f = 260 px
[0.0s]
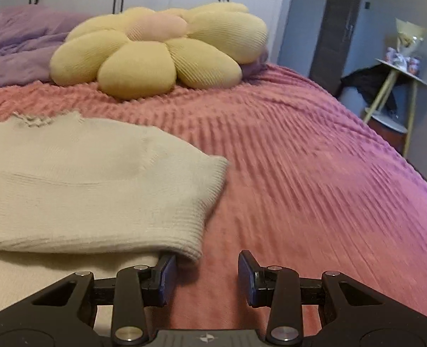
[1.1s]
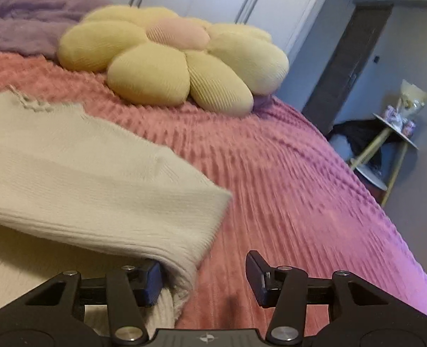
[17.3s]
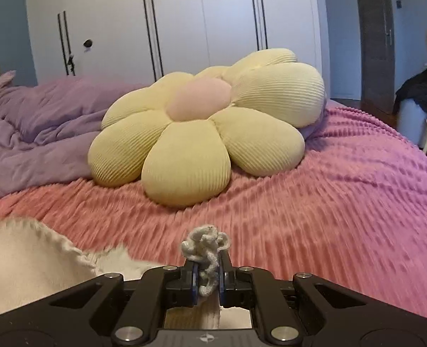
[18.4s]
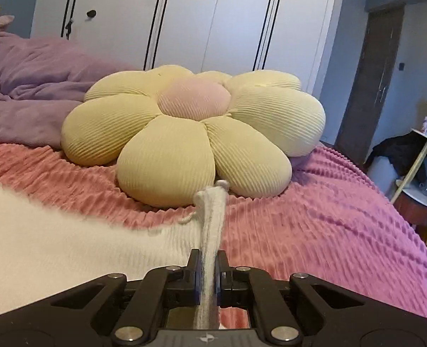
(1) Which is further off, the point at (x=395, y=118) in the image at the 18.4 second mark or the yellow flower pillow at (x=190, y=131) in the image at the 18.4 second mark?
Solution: the point at (x=395, y=118) in the image at the 18.4 second mark
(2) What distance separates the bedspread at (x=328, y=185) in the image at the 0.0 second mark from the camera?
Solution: 27.8cm
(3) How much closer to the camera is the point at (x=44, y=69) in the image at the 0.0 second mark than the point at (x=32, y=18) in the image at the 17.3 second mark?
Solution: 118.6cm
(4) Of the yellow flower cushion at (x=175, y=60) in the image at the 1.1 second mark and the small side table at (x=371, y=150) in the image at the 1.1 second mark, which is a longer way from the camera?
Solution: the small side table
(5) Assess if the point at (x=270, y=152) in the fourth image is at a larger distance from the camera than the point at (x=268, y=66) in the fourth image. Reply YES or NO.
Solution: NO
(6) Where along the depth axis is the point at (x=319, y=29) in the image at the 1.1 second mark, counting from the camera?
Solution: 307.8cm
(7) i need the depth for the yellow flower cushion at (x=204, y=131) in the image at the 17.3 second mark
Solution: 48.4cm
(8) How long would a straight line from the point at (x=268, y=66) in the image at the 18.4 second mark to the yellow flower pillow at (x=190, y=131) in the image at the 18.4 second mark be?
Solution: 157.7cm
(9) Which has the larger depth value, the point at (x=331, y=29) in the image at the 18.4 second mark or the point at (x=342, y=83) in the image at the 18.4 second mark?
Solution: the point at (x=342, y=83) in the image at the 18.4 second mark
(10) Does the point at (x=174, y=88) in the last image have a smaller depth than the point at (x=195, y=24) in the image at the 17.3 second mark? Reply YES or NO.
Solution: YES
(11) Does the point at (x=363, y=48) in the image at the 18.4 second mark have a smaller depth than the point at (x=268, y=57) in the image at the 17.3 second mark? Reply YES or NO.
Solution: NO
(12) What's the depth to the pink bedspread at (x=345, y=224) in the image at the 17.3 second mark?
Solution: 29.7cm
